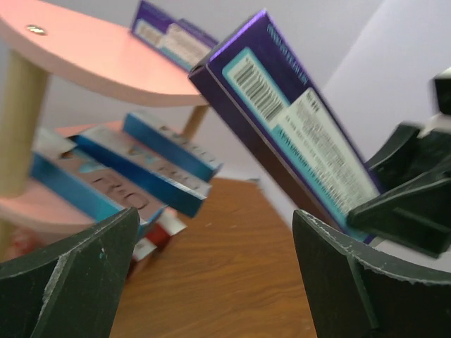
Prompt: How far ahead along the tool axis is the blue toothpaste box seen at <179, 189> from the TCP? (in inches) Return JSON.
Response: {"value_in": 6.0}

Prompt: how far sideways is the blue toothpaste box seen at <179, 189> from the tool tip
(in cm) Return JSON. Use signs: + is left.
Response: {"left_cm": 6.0}

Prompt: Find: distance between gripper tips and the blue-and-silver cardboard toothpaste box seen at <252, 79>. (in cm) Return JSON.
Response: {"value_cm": 7.9}

